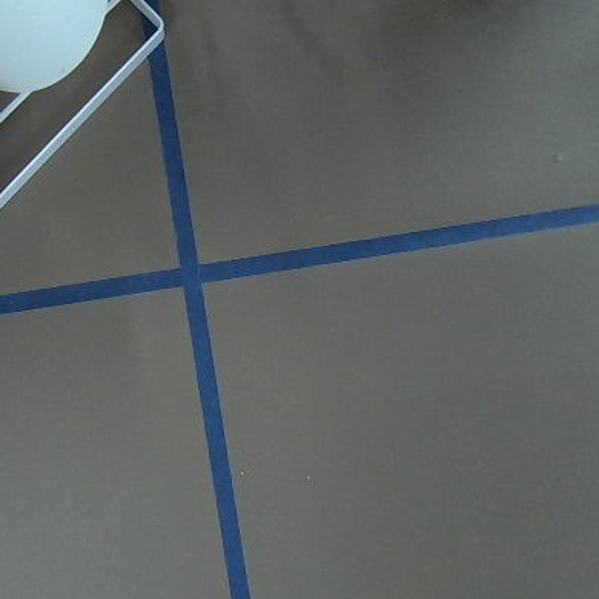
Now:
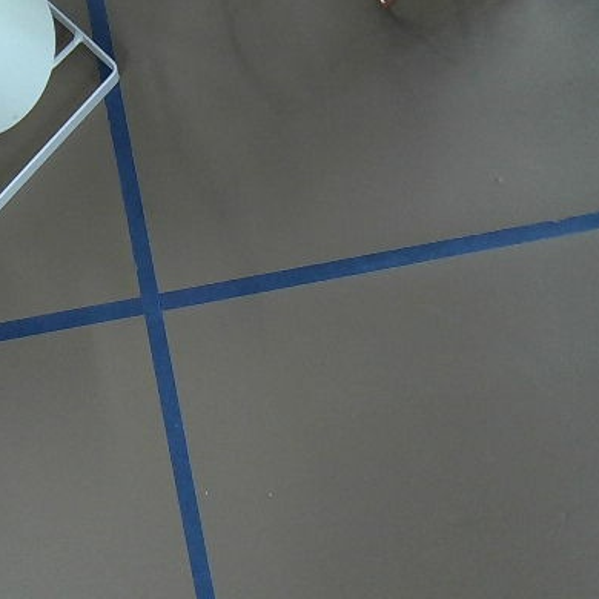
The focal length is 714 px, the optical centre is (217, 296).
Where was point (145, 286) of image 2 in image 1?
[184, 256]
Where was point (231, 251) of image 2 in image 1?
[275, 222]
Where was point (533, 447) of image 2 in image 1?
[582, 437]
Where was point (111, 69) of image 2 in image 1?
[156, 27]
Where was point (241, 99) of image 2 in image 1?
[292, 62]
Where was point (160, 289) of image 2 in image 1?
[200, 260]
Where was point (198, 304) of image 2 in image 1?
[240, 277]
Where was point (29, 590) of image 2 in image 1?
[57, 566]
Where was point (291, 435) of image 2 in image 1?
[331, 416]
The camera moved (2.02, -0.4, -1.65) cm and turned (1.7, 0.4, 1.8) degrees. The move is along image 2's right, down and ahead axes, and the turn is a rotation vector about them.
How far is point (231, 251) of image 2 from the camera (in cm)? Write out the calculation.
In image 1: (275, 222)
Lens distortion: small
Without the rotation = (275, 222) rotated by (-1.7, -0.4, -1.8) degrees = (268, 242)
Shift in x = 268 - 231 = 37 px
Pixels from centre = 268 - 217 = 51 px
Depth = (focal length * move right - pixels from centre * move ahead) / shift = (714 * 2.02 - 51 * (-1.65)) / 37 = (1442.28 - (-84.15)) / 37 = 1526.43 / 37 = 41.3 cm
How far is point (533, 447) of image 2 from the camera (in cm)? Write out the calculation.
In image 1: (582, 437)
Lens distortion: small
Without the rotation = (582, 437) rotated by (-1.7, -0.4, -1.8) degrees = (583, 447)
Shift in x = 583 - 533 = 50 px
Pixels from centre = 583 - 217 = 366 px
Depth = (focal length * move right - pixels from centre * move ahead) / shift = (714 * 2.02 - 366 * (-1.65)) / 50 = (1442.28 - (-603.9)) / 50 = 2046.18 / 50 = 40.9 cm
